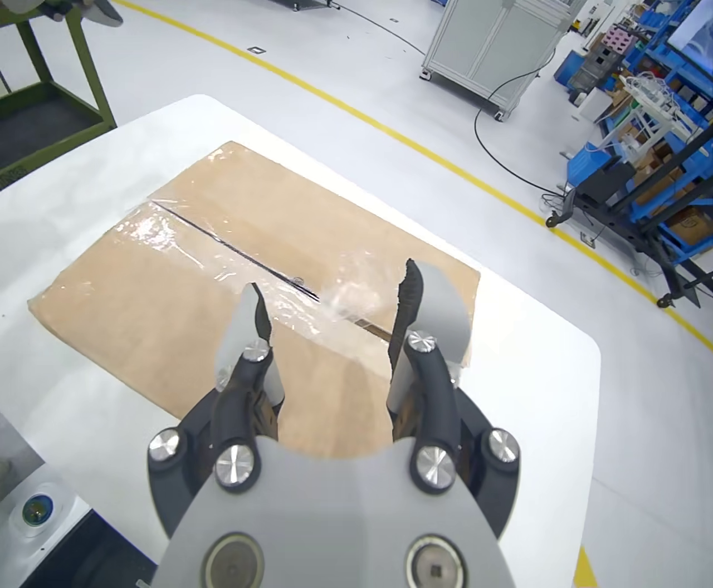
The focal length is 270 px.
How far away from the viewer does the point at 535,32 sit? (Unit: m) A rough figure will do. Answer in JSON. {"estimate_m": 2.0}
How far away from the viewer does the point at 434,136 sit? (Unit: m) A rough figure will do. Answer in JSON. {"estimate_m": 2.1}
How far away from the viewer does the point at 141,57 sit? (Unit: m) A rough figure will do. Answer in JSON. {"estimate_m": 1.7}
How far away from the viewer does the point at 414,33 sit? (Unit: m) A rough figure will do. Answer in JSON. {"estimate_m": 3.3}
